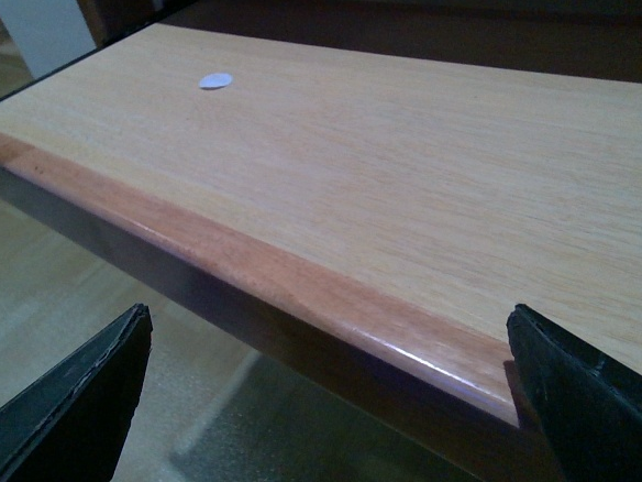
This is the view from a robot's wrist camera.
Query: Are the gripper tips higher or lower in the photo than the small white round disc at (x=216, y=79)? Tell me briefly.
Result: In the photo, the gripper tips appear lower than the small white round disc at (x=216, y=79).
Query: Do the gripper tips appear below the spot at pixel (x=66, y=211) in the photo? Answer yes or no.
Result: Yes.
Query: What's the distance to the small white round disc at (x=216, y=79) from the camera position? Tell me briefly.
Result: The range from the camera to the small white round disc at (x=216, y=79) is 32.6 centimetres.
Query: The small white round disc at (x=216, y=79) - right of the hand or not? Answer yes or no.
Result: no
